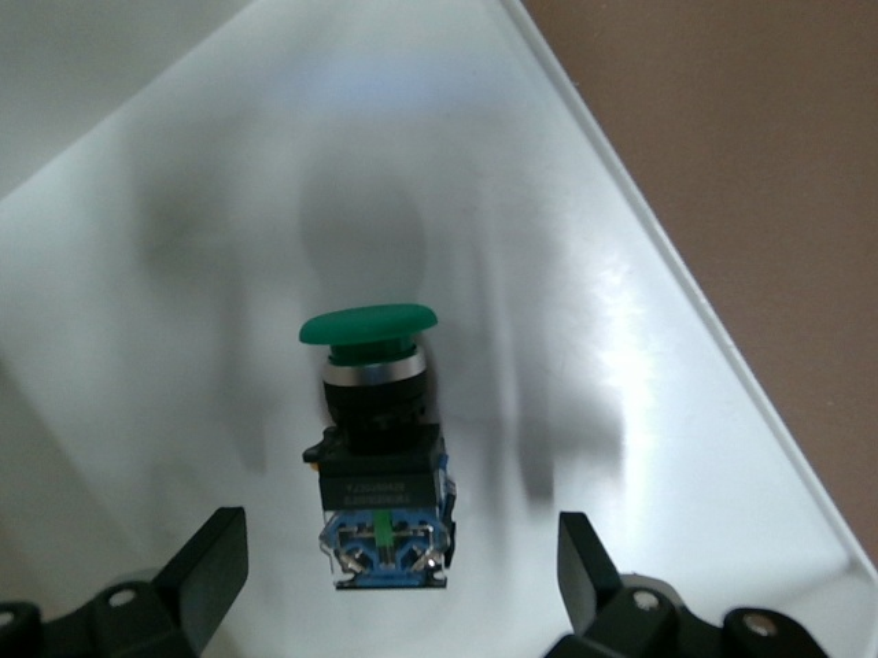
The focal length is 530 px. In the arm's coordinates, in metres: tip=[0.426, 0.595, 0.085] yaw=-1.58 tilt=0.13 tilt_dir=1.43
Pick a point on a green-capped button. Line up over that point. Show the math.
Green-capped button: pixel (377, 439)
Spot straight below the gripper: (407, 524)
Error right in the image ≈ -0.005 m
Error up in the image ≈ 0.031 m
Image right, in the arm's axes = (cos(yaw), sin(yaw)) = (cos(-1.58), sin(-1.58)) = (-0.009, -1.000)
Image up, in the arm's axes = (-sin(yaw), cos(yaw)) = (1.000, -0.009)
Move = error right × image right + error up × image up = -0.005 × (-0.009, -1.000) + 0.031 × (1.000, -0.009) = (0.031, 0.005) m
New position = tip + move = (0.426, 0.595) + (0.031, 0.005) = (0.457, 0.600) m
Length of the move = √(0.031² + 0.005²) = 0.031 m
Lined up already (within 0.02 m)? 0.031 ≥ 0.02, so no
